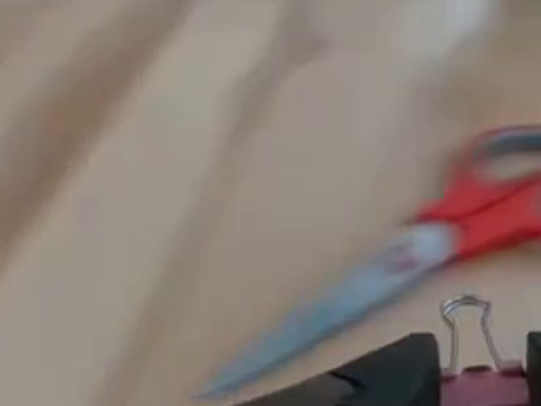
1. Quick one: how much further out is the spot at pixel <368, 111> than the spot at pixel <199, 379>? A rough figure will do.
3in
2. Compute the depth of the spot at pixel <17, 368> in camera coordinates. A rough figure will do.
8in
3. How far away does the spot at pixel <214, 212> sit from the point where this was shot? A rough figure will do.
9in
